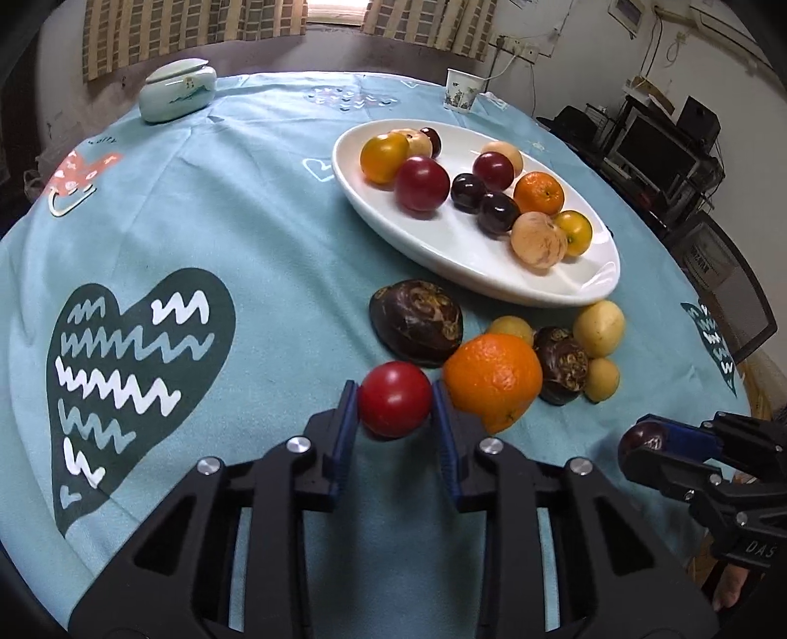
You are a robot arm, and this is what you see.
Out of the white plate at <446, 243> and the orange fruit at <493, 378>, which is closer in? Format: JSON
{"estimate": "orange fruit"}
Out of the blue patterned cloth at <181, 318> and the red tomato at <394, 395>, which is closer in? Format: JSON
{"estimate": "red tomato"}
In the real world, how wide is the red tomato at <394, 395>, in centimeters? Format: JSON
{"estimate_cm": 2.8}
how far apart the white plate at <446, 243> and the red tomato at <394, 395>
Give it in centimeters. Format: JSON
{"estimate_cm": 12.4}
